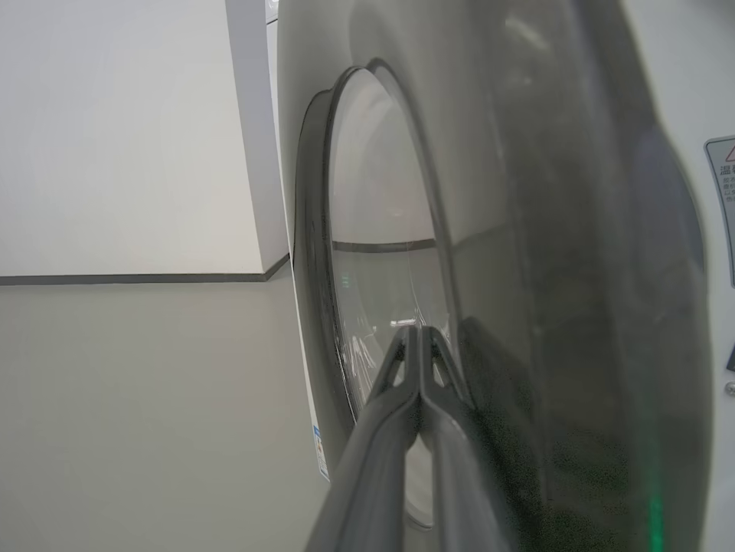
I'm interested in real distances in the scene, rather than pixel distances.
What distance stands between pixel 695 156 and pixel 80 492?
3.002ft

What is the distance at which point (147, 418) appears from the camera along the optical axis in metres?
0.839

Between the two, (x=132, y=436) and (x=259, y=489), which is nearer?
(x=259, y=489)

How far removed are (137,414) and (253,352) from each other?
0.304 metres

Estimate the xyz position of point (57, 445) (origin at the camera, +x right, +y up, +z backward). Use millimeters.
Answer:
(-599, -328, -767)

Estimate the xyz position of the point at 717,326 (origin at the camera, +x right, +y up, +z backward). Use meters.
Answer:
(0.180, -0.026, -0.172)

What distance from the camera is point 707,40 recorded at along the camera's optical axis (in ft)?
0.481

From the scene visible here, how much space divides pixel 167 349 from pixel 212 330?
13.5 centimetres

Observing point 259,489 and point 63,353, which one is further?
point 63,353

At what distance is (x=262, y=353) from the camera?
1.072 metres

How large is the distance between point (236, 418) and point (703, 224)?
861 millimetres

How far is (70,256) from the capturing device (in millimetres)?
1550

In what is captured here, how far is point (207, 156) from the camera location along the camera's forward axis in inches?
55.49

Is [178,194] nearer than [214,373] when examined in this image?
No

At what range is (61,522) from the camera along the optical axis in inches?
23.90

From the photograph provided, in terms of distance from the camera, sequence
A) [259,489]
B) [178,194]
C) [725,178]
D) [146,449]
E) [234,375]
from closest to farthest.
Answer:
[725,178] < [259,489] < [146,449] < [234,375] < [178,194]

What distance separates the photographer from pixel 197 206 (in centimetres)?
147.0

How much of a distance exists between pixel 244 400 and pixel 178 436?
0.476 feet

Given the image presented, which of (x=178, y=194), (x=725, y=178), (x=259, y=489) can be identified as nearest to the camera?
(x=725, y=178)

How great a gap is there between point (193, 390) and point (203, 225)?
759 mm

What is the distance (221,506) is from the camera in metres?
0.625

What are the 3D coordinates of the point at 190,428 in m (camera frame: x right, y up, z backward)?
(-0.360, -0.313, -0.804)

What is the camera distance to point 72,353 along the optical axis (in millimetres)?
1113
